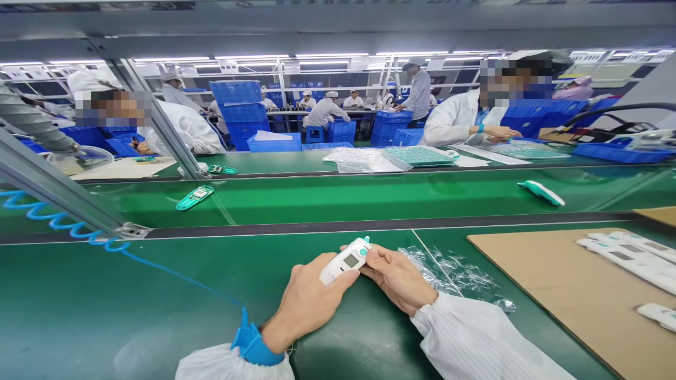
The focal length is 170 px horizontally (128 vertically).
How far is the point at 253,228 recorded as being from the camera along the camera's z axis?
39.1cm

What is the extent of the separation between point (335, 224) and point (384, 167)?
45.2 centimetres

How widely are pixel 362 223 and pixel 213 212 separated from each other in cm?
72.2

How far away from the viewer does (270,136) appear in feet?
6.056

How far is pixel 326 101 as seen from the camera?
2.690 meters

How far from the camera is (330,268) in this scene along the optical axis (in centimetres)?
25.4

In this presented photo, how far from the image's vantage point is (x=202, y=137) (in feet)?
2.548

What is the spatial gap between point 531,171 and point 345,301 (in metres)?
1.578

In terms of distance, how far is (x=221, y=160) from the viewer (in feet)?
2.919

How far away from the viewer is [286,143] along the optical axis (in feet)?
5.019

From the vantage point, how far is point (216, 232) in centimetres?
37.1

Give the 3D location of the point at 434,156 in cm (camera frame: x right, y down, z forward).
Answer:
(41.0, -19.1, 81.0)

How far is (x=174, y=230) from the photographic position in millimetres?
368

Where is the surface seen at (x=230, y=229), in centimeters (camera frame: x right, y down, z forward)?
(-26.2, 12.6, 38.2)

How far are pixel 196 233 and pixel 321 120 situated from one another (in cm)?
308.0

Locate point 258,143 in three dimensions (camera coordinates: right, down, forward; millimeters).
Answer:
(-771, -595, 1562)

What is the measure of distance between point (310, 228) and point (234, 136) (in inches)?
108.98
